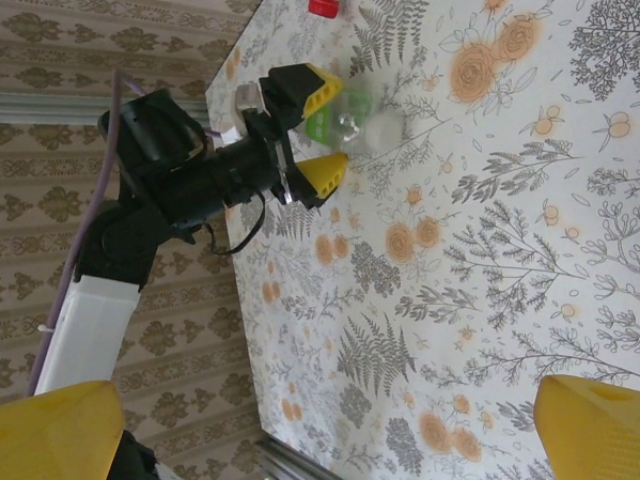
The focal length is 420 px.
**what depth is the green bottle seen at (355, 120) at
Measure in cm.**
roughly 44.1 cm

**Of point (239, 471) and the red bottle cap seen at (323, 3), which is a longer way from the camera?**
point (239, 471)

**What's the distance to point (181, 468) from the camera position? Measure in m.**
roughly 0.811 m

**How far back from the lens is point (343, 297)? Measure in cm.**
roughly 52.9 cm

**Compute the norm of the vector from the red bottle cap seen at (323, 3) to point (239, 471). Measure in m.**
roughly 0.864 m

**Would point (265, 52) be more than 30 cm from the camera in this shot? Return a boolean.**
true

